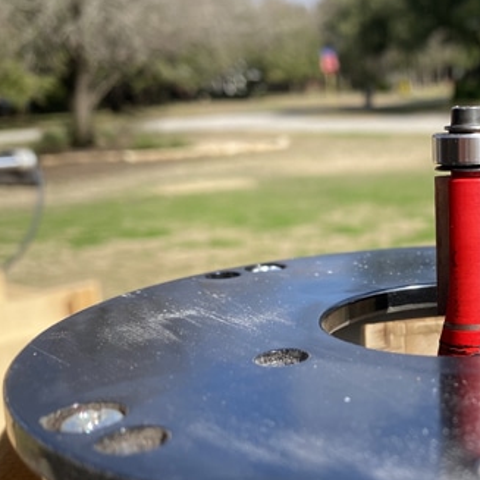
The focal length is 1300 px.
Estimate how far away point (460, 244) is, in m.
0.216
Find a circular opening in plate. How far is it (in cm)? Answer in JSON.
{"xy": [423, 319], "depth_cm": 26.9}
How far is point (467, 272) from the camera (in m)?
0.217
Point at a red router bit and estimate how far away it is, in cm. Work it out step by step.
Position in the image: (468, 235)
Opposite edges: (468, 109), (471, 353)
Size in pixels = sqrt((471 - 468)**2 + (353 - 109)**2) = 244 px
True size ~ 4.0 cm
Distance from the camera = focal length * true size / size in pixels = 1300 * 4.0 / 244 = 21.3 cm
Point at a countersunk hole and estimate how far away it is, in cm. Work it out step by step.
Position in the image: (84, 417)
Opposite edges: (40, 423), (124, 411)
Size in pixels = sqrt((124 - 40)**2 + (423 - 411)**2) = 85 px
True size ~ 1.2 cm
Distance from the camera = focal length * true size / size in pixels = 1300 * 1.2 / 85 = 18.4 cm
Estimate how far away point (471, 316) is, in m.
0.220
